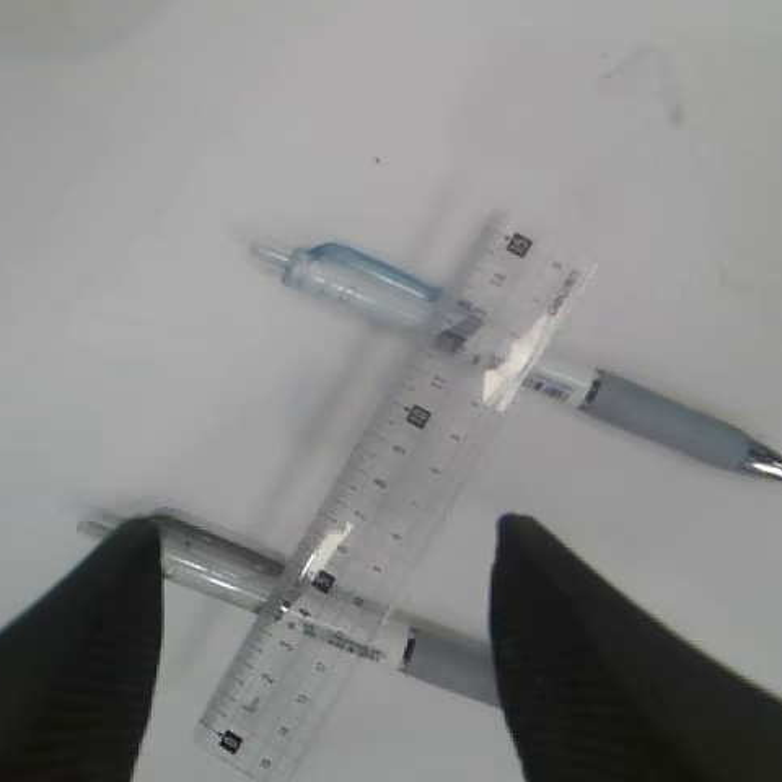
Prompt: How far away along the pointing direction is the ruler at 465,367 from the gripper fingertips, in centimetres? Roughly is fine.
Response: Looks like 9 cm.

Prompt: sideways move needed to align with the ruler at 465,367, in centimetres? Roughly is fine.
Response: Best guess: 4 cm to the right.

